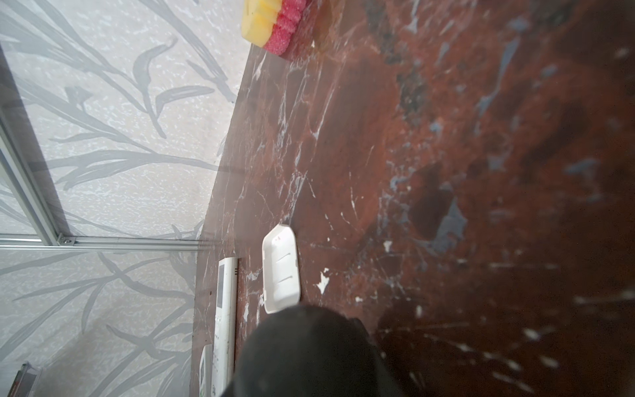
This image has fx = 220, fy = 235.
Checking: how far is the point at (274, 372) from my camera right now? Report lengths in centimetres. Somewhere near 6 centimetres.
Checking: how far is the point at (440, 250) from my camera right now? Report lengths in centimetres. 8 centimetres or so.
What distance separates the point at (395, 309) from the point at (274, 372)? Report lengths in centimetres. About 5 centimetres, straight-line.
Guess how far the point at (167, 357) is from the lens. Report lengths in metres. That's 0.67 metres.
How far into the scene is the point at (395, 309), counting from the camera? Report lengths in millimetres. Depth: 87 millimetres.
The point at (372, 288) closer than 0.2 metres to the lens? Yes
